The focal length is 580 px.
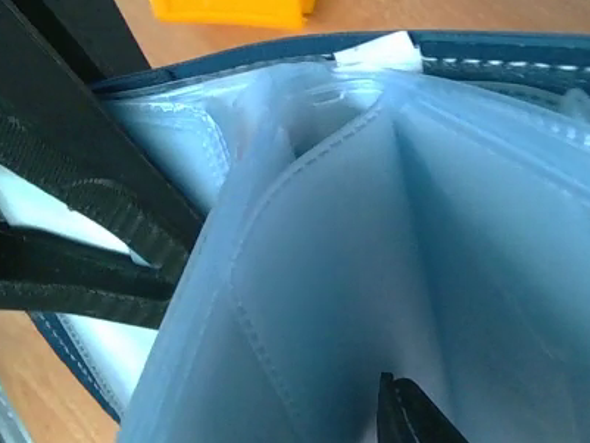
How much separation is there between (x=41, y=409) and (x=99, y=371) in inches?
12.65

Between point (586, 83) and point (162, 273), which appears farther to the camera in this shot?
point (162, 273)

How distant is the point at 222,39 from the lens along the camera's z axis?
1.410 ft

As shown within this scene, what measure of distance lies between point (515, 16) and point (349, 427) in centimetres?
32.7

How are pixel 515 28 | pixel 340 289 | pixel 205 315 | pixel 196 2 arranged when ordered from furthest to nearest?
pixel 196 2, pixel 515 28, pixel 340 289, pixel 205 315

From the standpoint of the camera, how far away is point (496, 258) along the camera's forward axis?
0.091m

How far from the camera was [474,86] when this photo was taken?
0.079 m

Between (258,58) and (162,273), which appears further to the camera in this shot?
(162,273)

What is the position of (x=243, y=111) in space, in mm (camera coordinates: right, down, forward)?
(-8, -17, 88)

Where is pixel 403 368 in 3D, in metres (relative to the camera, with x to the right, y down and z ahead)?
(0.020, 0.027, 0.107)

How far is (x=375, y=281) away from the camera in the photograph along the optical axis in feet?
0.314

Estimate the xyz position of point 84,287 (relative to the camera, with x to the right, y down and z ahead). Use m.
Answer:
(-0.039, 0.012, 0.109)

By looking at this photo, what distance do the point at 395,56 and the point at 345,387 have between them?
52 millimetres

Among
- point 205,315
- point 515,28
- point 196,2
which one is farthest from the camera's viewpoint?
point 196,2

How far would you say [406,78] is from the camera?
8.1 centimetres

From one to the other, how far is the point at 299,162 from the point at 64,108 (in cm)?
3.8

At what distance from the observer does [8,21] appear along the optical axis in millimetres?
84

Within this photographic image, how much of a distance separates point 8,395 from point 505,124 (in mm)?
449

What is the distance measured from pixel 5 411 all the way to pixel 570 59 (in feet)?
1.518

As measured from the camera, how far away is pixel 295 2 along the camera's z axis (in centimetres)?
36.5

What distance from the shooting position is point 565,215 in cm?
7.8

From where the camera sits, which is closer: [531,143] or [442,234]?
[531,143]

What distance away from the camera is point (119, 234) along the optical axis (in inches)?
3.89
